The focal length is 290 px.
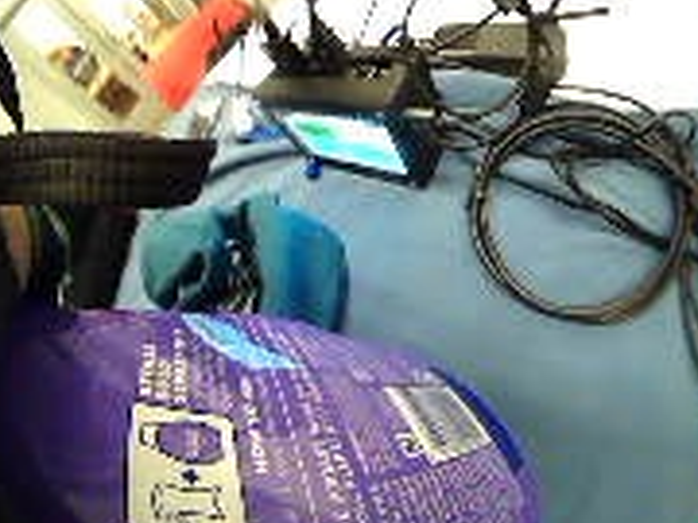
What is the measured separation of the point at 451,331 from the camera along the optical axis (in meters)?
0.185

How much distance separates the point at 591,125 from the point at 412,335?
0.204 metres

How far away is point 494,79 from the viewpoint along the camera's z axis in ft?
0.685

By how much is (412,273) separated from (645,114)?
232 millimetres

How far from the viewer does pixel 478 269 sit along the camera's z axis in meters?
0.185

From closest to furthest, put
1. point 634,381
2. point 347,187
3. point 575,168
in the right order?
point 634,381 → point 575,168 → point 347,187

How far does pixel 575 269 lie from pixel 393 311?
0.419 feet

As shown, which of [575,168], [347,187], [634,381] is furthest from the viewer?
[347,187]

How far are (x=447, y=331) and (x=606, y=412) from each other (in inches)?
4.57

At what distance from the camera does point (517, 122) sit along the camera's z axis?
0.177 m

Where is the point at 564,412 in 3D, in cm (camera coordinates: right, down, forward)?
(12.3, 9.7, 13.7)

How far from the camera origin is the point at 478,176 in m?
0.184

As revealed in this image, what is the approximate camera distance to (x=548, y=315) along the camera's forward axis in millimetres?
153

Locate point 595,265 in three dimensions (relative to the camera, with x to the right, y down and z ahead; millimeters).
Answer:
(153, 8, 145)

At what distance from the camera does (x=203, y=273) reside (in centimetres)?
19.1

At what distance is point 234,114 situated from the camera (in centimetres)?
39.6

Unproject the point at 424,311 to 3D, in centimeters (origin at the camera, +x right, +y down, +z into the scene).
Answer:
(5.1, 3.6, 19.8)

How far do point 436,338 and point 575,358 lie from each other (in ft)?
0.296

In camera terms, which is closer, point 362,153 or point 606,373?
point 606,373

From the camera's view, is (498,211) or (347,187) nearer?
(498,211)

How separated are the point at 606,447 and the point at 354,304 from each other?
20.1cm

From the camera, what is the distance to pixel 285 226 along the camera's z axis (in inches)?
8.29

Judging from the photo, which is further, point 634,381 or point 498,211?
point 498,211
